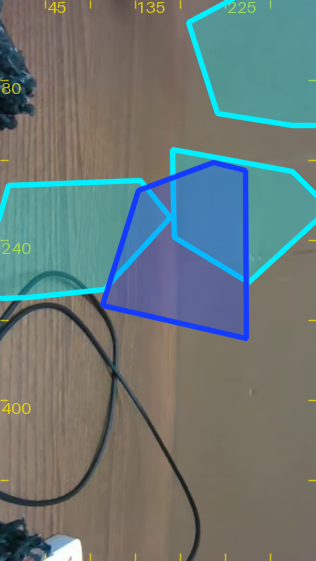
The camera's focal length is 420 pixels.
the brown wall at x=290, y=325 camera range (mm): 575
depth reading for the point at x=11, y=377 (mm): 336
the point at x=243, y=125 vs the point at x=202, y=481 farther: point at x=243, y=125
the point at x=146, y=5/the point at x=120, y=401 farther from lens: point at x=146, y=5
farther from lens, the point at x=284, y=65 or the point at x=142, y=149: point at x=284, y=65
